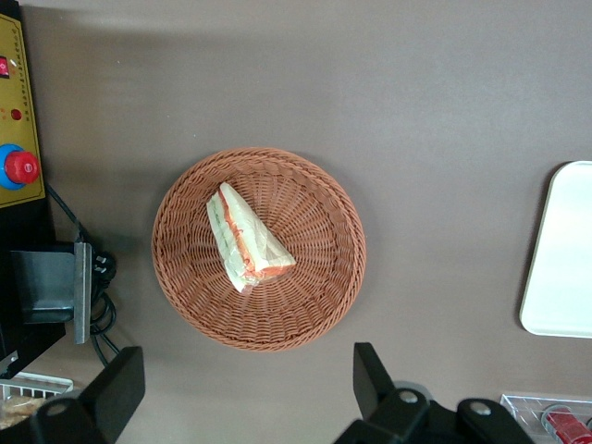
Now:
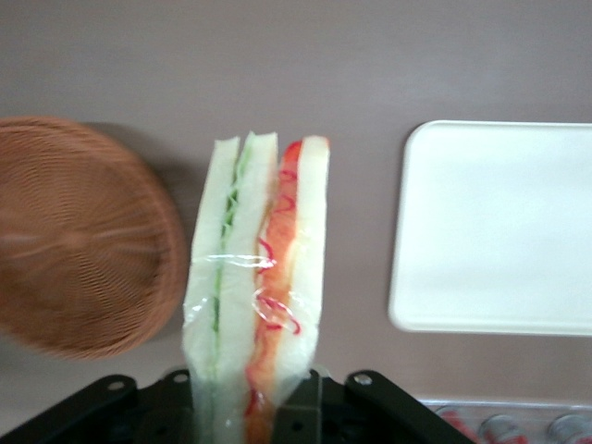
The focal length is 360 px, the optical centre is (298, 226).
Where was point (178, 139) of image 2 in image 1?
[359, 166]
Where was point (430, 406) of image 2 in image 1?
[542, 403]
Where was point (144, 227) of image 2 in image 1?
[323, 238]
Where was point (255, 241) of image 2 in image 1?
out of view
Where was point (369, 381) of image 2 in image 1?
on the gripper
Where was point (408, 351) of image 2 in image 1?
[528, 353]
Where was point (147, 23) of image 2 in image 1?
[349, 72]
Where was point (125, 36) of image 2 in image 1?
[329, 81]
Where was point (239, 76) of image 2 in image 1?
[419, 117]
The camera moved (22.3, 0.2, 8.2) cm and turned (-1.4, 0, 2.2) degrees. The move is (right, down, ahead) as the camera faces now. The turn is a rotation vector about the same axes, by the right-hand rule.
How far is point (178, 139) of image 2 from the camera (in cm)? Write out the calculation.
In image 1: (359, 166)
Lens distortion: small
Corrected for the turn = (359, 166) rotated by (1.4, 0, -2.2) degrees = (357, 155)
Parallax in x = 357 - 178 = 179 px
Pixels from centre = 357 - 298 = 59 px
Depth = (focal length × move right - pixels from centre × move ahead) / parallax = (360 × 22.3 - 59 × 8.2) / 179 = (8028 - 483.8) / 179 = 7544.2 / 179 = 42.1 cm
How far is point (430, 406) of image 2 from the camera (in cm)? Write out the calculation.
In image 1: (542, 403)
Lens distortion: small
Corrected for the turn = (542, 403) rotated by (1.4, 0, -2.2) degrees = (546, 383)
Parallax in x = 546 - 430 = 116 px
Pixels from centre = 546 - 298 = 248 px
Depth = (focal length × move right - pixels from centre × move ahead) / parallax = (360 × 22.3 - 248 × 8.2) / 116 = (8028 - 2033.6) / 116 = 5994.4 / 116 = 51.7 cm
